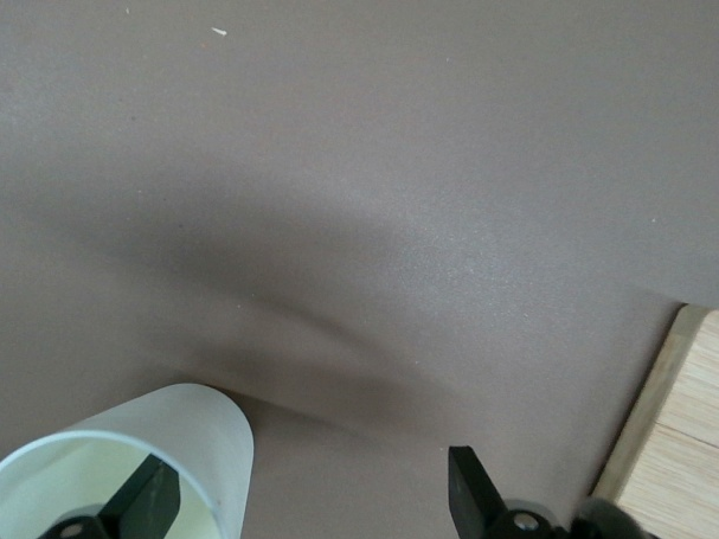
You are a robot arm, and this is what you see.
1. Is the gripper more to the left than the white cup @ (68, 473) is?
No
